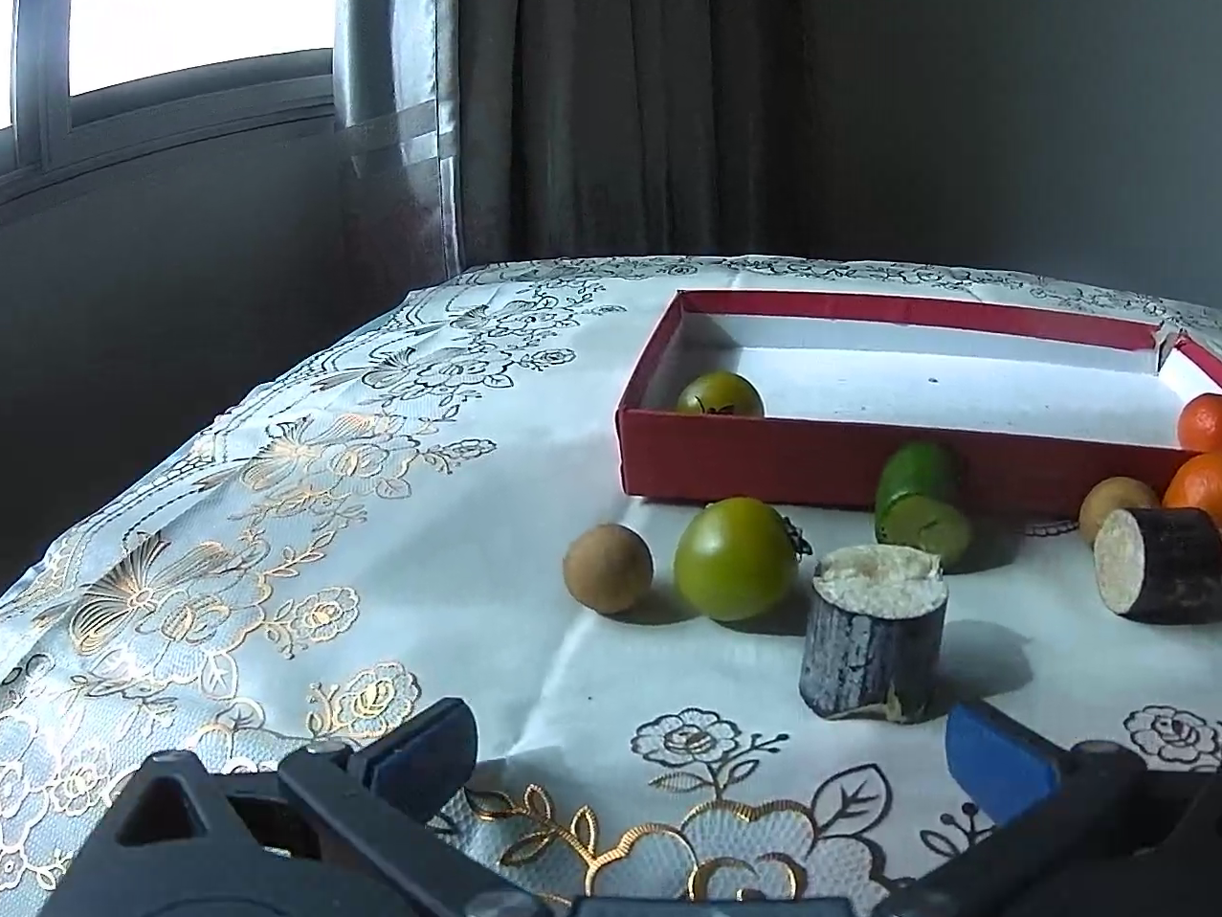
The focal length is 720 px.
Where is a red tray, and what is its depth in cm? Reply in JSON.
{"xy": [1048, 402], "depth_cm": 33.9}
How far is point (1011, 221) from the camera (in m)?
1.117
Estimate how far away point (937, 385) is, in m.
0.351
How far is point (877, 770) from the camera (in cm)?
15.0
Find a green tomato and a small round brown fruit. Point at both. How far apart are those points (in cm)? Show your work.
Green tomato: at (734, 562), depth ≈ 18.7 cm
Small round brown fruit: at (607, 567), depth ≈ 19.5 cm
Gap across the image ≈ 3.5 cm
Depth gap = 19.5 − 18.7 = 0.8 cm
Total distance = √(gap across the image² + depth gap²) = √(3.5² + 0.8²) = 3.6 cm
